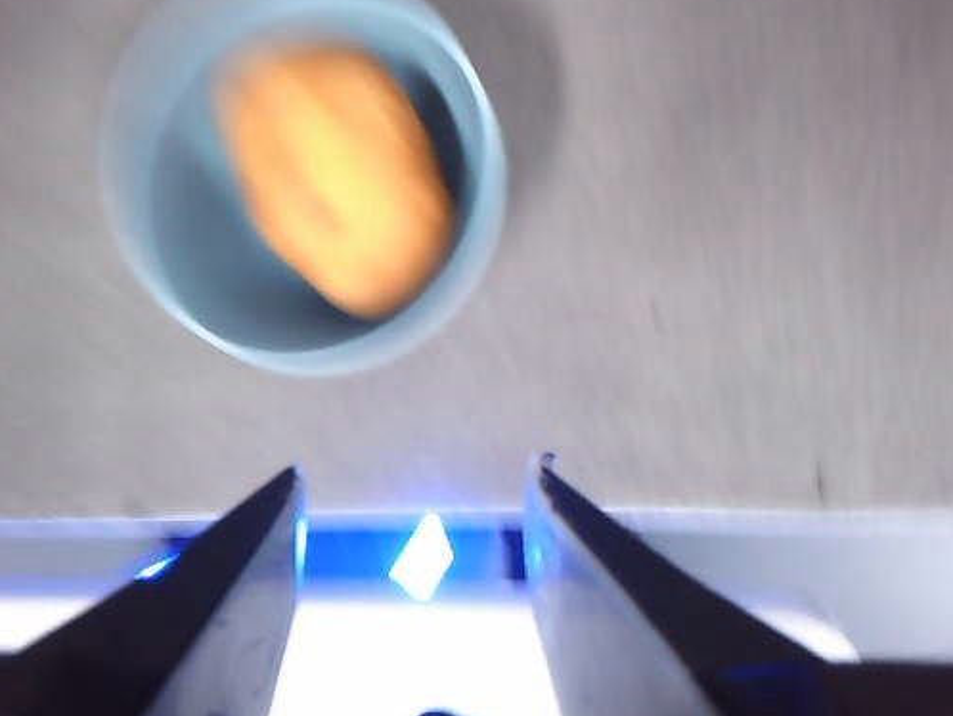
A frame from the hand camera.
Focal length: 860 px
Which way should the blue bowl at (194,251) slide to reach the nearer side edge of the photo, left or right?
Left.
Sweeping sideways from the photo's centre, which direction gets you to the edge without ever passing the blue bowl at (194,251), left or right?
Right.
